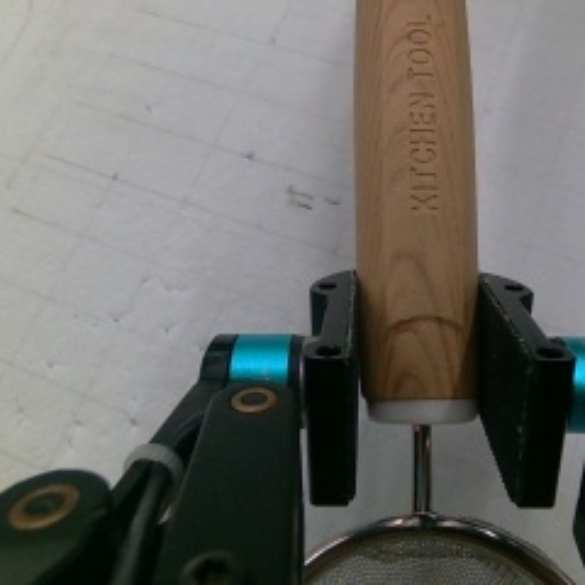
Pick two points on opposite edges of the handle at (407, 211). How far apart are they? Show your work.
Real span ≈ 2.3 cm
Opposite edges: (356, 212), (473, 211)
Span in pixels = √((473 - 356)² + (212 - 211)²) = 117 px
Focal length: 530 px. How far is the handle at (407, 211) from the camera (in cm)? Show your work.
Distance from the camera = focal length · real span / span in pixels = 530 · 2.3 / 117 = 10.4 cm
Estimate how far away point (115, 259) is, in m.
0.148
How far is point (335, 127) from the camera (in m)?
0.157
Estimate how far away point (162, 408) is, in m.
0.135
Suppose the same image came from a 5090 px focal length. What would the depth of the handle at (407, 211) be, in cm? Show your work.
Distance from the camera = focal length · real span / span in pixels = 5090 · 2.3 / 117 = 100.1 cm
